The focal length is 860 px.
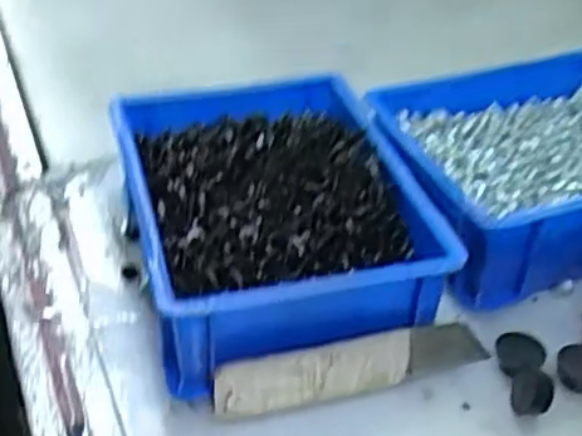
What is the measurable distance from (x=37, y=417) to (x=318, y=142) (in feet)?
0.657

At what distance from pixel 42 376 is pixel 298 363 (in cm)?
12.7

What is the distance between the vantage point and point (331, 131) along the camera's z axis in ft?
1.546

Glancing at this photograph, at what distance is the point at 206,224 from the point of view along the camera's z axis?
41.9cm

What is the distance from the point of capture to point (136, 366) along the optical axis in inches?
16.69

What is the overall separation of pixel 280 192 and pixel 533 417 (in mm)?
162

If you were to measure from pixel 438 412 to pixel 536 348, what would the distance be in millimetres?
63

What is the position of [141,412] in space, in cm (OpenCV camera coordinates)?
(-7.1, 9.2, 40.3)

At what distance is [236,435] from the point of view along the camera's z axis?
1.294 feet

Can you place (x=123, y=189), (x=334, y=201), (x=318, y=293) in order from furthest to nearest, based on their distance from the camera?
(x=123, y=189) → (x=334, y=201) → (x=318, y=293)

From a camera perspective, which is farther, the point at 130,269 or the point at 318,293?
the point at 130,269

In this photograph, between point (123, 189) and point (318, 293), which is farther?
point (123, 189)

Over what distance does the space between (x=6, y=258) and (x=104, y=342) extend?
0.092 metres

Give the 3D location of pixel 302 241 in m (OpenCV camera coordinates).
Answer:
(0.005, 0.011, 0.407)

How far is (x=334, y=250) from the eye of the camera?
41.0cm

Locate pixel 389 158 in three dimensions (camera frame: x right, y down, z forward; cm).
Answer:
(5.2, -3.1, 46.0)

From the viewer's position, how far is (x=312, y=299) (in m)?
0.385

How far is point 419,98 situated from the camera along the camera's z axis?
21.04 inches

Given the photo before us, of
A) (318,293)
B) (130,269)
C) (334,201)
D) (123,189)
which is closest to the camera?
(318,293)

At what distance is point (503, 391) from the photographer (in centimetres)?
41.6

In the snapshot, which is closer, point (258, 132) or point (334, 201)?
point (334, 201)

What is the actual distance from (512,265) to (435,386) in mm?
79

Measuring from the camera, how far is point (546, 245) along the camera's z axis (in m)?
0.451
